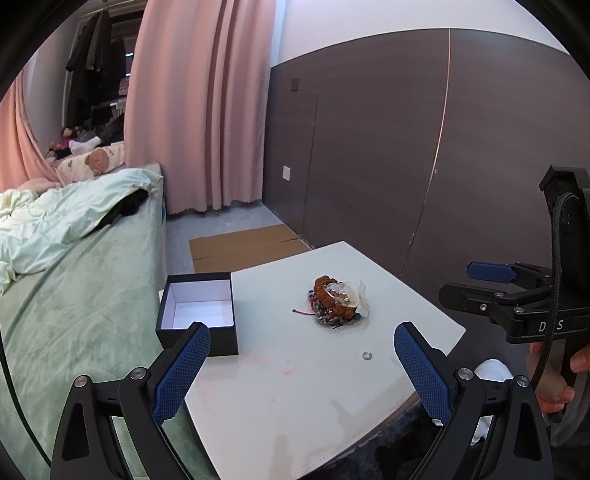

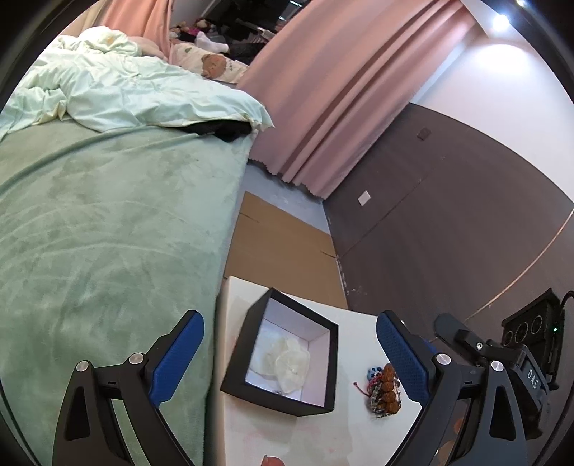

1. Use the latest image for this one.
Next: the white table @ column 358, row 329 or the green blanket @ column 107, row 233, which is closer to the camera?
That would be the green blanket.
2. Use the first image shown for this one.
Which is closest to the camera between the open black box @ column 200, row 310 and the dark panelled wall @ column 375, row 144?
Looks like the open black box.
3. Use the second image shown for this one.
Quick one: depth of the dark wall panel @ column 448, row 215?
78.6 centimeters or so.
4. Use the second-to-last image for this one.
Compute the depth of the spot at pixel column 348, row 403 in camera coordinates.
Looks like 22.5 centimeters.
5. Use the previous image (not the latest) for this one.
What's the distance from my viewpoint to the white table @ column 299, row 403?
I'd say 22.4 centimeters.
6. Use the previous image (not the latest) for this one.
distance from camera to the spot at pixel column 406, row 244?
The spot at pixel column 406, row 244 sits about 79.1 centimeters away.
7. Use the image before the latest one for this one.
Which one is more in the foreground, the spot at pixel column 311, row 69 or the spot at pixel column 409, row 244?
The spot at pixel column 409, row 244 is closest.
